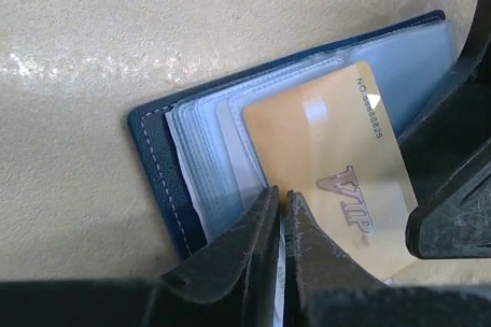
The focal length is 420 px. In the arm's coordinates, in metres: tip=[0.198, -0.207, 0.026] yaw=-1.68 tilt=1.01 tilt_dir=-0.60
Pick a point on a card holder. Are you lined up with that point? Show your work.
Card holder: at (148, 124)
Spot straight below the gripper: (280, 199)
Offset right in the picture ≈ -0.042 m
Offset up in the picture ≈ 0.027 m
Picture right, in the arm's axes = (cos(yaw), sin(yaw)) = (cos(-1.68), sin(-1.68)) = (-0.109, -0.994)
Picture up, in the arm's axes = (-sin(yaw), cos(yaw)) = (0.994, -0.109)
Move = offset right * picture right + offset up * picture up = -0.042 * (-0.109, -0.994) + 0.027 * (0.994, -0.109) = (0.031, 0.039) m
Target = tip + move = (0.198, -0.207) + (0.031, 0.039) = (0.229, -0.168) m
Length of the move = sqrt(0.031^2 + 0.039^2) = 0.050 m
Lined up (within 0.02 m)? 0.050 >= 0.02, so no
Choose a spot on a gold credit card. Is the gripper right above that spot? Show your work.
Gold credit card: at (322, 134)
Spot straight below the gripper: (280, 199)
Offset right in the picture ≈ 0.018 m
Offset up in the picture ≈ 0.023 m
Picture right, in the arm's axes = (cos(yaw), sin(yaw)) = (cos(-1.68), sin(-1.68)) = (-0.109, -0.994)
Picture up, in the arm's axes = (-sin(yaw), cos(yaw)) = (0.994, -0.109)
Move = offset right * picture right + offset up * picture up = 0.018 * (-0.109, -0.994) + 0.023 * (0.994, -0.109) = (0.021, -0.020) m
Target = tip + move = (0.198, -0.207) + (0.021, -0.020) = (0.219, -0.227) m
Length of the move = sqrt(0.021^2 + (-0.020)^2) = 0.029 m
Lined up (within 0.02 m)? 0.029 >= 0.02, so no
